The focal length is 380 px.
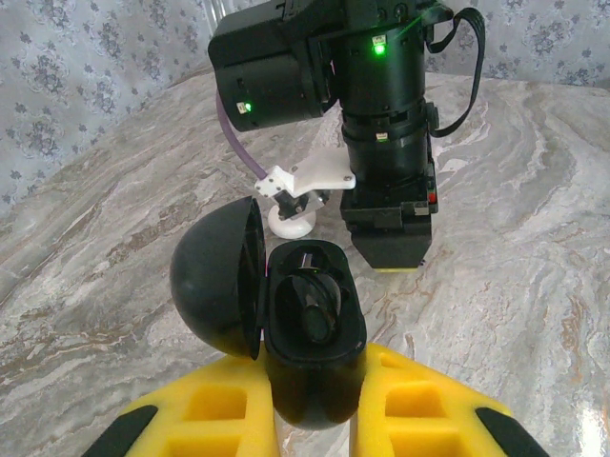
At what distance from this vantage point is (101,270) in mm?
381

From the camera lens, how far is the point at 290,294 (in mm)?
76

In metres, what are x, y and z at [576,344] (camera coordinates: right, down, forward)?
(0.202, 0.087, 0.281)

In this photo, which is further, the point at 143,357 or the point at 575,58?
the point at 575,58

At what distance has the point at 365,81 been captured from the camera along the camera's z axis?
0.729 ft

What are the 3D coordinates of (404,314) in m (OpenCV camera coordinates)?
(0.080, 0.072, 0.313)

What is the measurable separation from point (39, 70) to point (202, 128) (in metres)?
0.218

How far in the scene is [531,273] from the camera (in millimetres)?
326

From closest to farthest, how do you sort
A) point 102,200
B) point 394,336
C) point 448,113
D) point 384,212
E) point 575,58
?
point 384,212 < point 394,336 < point 102,200 < point 448,113 < point 575,58

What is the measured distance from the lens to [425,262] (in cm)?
34.7

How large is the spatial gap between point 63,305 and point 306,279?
37.1cm

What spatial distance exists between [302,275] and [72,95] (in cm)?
60.7

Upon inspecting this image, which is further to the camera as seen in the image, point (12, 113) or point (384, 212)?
point (12, 113)

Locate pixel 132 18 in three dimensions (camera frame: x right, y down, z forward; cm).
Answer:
(-28.6, -34.1, 59.8)

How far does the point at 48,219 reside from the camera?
0.446 meters

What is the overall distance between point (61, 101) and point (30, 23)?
97 mm

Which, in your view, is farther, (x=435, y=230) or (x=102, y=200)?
(x=102, y=200)

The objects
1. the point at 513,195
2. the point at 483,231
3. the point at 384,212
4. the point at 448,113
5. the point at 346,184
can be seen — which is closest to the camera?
the point at 384,212

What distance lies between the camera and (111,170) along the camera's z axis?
1.643 feet

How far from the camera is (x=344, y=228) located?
1.268 ft

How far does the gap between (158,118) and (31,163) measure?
7.23 inches

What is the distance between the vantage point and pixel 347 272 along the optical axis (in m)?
0.091

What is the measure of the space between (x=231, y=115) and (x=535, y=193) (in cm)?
32.8
